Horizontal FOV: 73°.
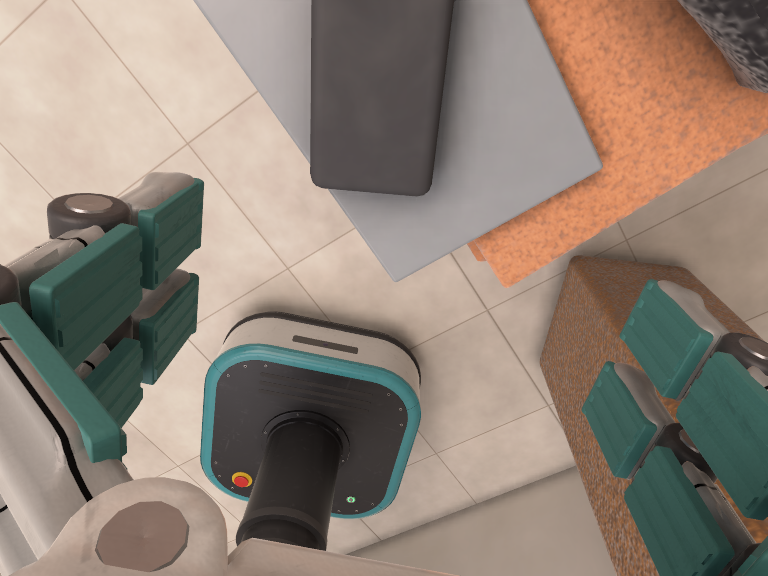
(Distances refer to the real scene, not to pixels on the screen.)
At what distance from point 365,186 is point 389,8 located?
3.51 inches

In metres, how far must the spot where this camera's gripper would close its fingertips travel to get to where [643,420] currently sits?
0.067

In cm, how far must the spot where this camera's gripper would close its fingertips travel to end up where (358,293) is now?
104.7

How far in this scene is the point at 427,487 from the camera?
148.0 centimetres

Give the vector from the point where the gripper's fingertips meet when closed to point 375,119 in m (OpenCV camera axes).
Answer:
(-0.012, -0.094, 0.125)

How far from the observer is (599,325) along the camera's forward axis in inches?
36.50

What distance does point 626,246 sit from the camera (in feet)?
3.639

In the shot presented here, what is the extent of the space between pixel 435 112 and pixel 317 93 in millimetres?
62

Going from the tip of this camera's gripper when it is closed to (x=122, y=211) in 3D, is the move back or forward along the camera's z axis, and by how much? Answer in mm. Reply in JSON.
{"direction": "back", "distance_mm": 43}

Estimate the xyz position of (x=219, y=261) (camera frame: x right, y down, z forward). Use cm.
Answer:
(-37.1, -6.0, 117.1)

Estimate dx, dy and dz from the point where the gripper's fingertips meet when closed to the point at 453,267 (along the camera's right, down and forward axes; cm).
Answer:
(14.6, -5.0, 100.3)

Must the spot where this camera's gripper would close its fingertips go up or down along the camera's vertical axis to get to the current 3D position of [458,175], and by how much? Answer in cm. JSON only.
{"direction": "up", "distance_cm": 7.3}

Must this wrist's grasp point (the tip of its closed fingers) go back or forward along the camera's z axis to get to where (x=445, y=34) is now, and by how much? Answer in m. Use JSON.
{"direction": "forward", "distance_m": 0.107}

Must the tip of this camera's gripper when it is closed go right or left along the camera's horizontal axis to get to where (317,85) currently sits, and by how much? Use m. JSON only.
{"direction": "left", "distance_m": 0.042}

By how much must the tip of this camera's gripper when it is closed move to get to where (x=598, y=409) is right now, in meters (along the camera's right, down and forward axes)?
(0.055, 0.031, 0.004)

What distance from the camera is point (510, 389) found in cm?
130.3

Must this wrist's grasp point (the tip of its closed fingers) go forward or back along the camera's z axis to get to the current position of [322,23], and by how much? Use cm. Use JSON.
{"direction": "forward", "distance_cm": 10.6}

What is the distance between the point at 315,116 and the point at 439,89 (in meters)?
0.067

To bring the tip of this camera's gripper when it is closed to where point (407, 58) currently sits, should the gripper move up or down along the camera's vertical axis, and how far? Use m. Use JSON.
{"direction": "up", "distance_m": 0.119}

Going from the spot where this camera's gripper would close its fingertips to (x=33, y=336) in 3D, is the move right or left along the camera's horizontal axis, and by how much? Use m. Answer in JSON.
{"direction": "left", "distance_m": 0.055}
